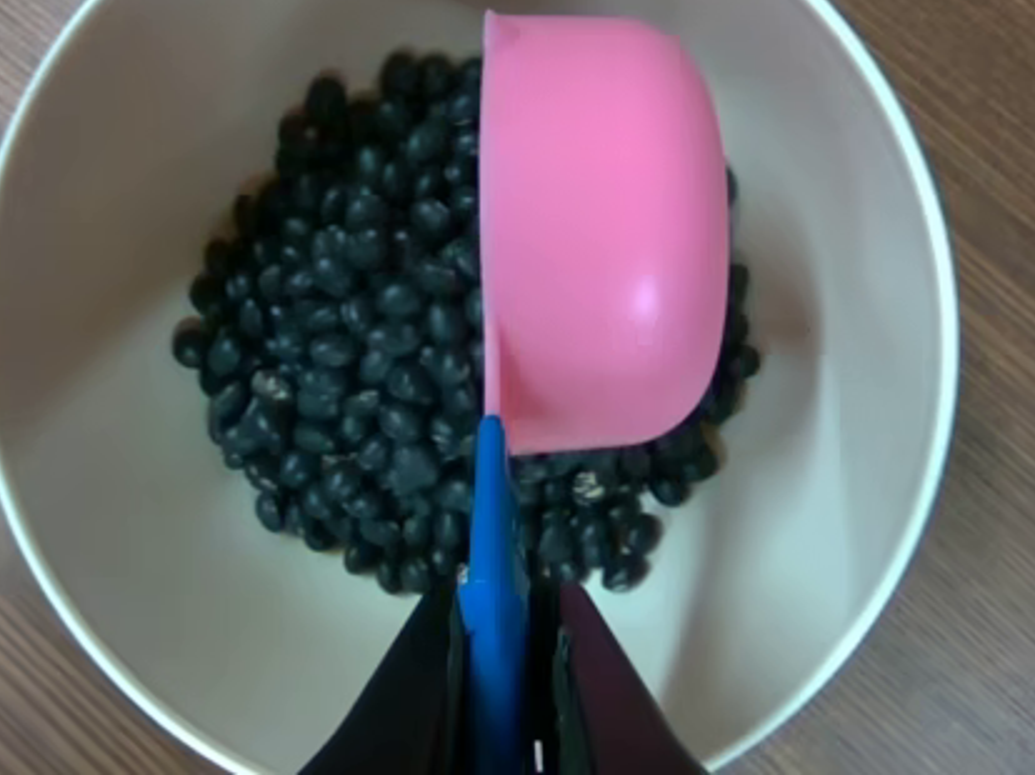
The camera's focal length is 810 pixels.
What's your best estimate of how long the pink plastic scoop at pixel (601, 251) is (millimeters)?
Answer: Probably 63 mm.
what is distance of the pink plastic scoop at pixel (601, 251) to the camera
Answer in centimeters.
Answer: 10.4 cm from the camera.
